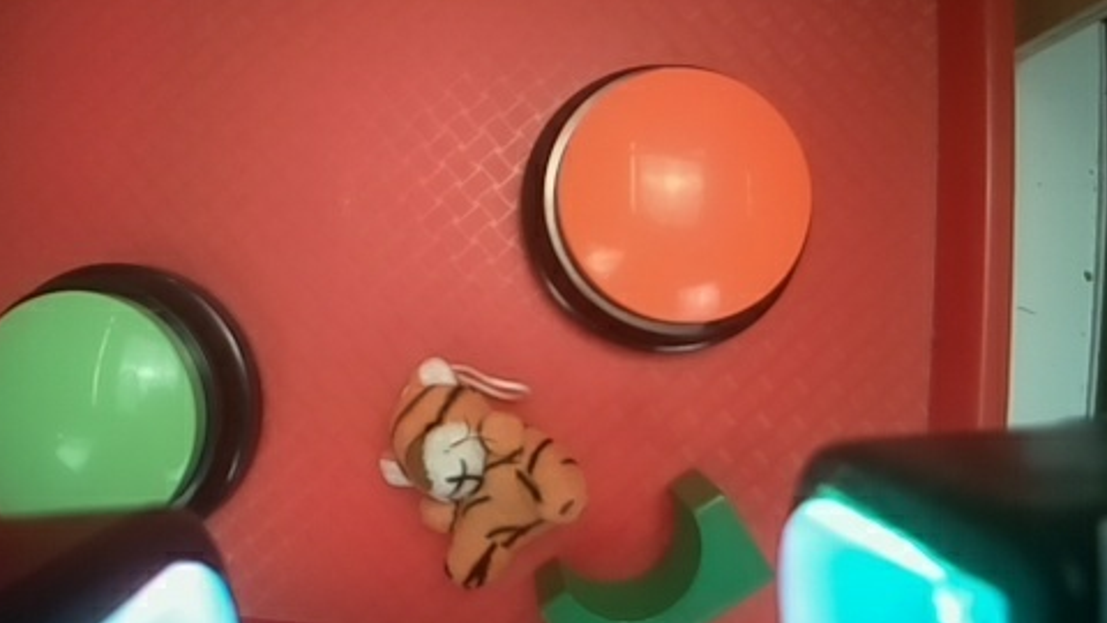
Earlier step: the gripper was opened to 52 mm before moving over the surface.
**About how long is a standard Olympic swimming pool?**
A standard Olympic swimming pool is 50 metres long.

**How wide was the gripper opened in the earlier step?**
52 mm

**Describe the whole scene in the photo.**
A red textured surface holds two large round buttons with black bases, one orange and one green. A small plush tiger lies between them, next to a green block with a curved cutout. Dark gripper fingers with bright, shiny areas show at the lower corners.

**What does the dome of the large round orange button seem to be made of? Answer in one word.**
Plastic

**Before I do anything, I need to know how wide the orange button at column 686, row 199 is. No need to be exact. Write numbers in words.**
Three inches.

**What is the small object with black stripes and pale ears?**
It is a stuffed toy tiger.

